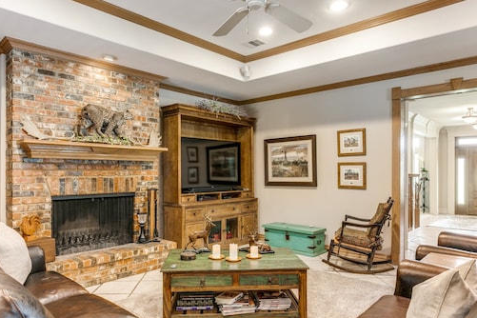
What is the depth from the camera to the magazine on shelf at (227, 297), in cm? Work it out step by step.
Opposite edges: (214, 297), (243, 296)
Physical span parallel to the image plane ≈ 23.8 cm
Span in the image = √((243 - 214)² + (297 - 296)²) = 29 px
Focal length ≈ 330 px
Distance from the camera = focal length · physical span / span in the image = 330 · 23.8 / 29 = 270.8 cm
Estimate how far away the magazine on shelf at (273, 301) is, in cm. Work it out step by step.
Opposite edges: (256, 301), (292, 300)
Physical span parallel to the image plane ≈ 29.5 cm
Span in the image = √((292 - 256)² + (301 - 300)²) = 36 px
Distance from the camera = focal length · physical span / span in the image = 330 · 29.5 / 36 = 270.4 cm
